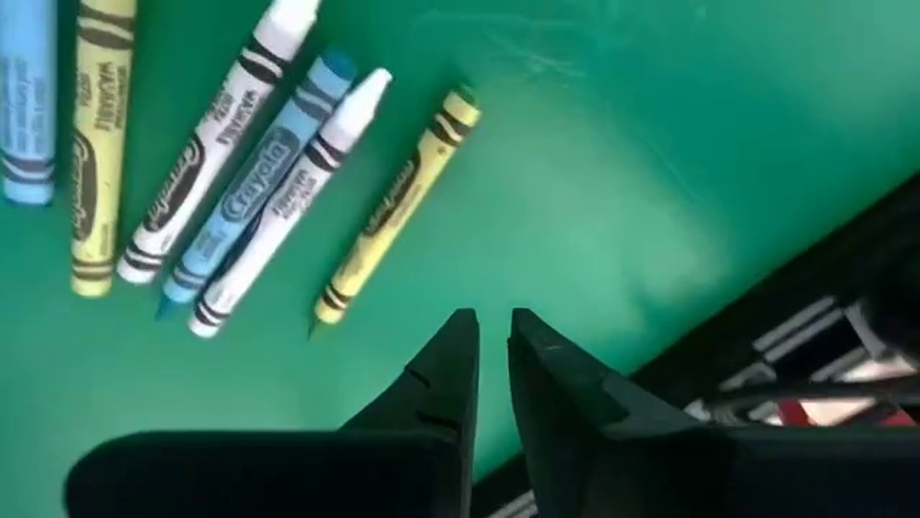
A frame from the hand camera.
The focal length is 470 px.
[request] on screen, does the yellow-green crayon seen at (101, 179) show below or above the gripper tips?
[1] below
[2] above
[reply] 2
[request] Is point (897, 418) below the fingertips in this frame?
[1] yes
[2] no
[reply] 1
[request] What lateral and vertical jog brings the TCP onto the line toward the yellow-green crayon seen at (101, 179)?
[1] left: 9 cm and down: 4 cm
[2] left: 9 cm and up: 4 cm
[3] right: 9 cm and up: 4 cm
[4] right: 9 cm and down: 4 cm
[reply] 2
